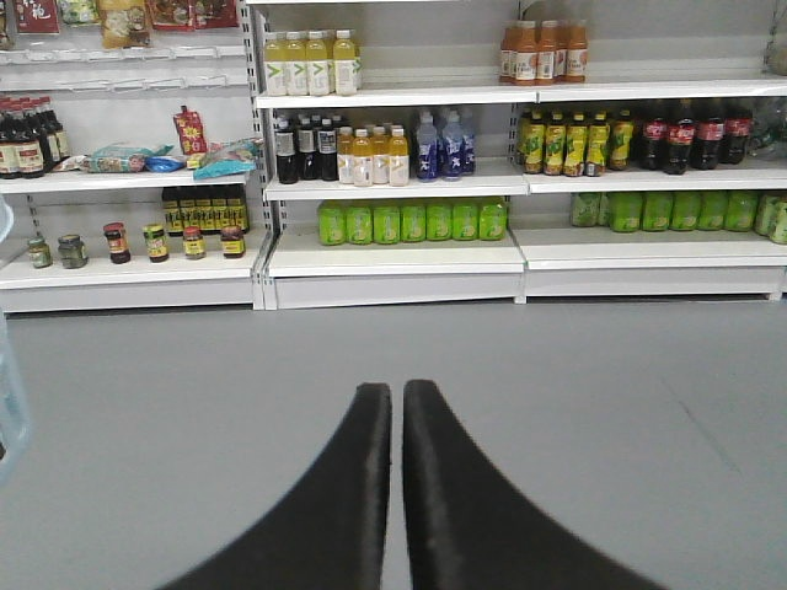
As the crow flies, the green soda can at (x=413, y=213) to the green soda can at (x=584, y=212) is 0.661 m.
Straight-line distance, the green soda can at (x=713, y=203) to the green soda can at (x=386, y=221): 1.195 m.
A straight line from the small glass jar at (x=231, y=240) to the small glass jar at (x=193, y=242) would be 0.135 m long.
